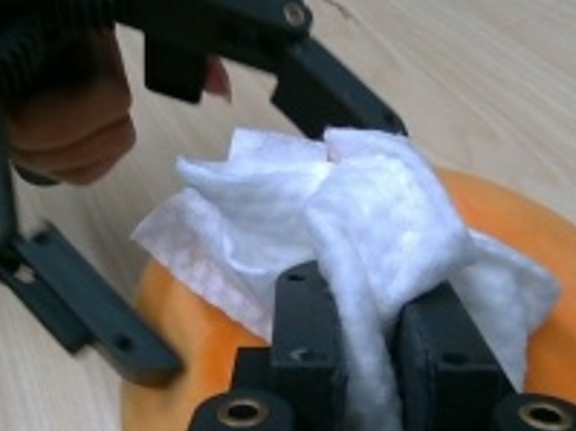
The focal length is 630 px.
1. How far is the white wipe seen at [363, 229] from where the picture was taken? (Unit: cm) Number only.
9.6
2. Please determine how far apart the point at [325, 409] and the white wipe seen at [363, 229] are. (Unit: cm) Number only.
3.3
3. For this image, is the point at [325, 409] less than 9.2 centimetres away from the camera? Answer yes or no.
Yes
4. What is the depth value of the point at [568, 62]? (Unit: cm) Number only.
32.5
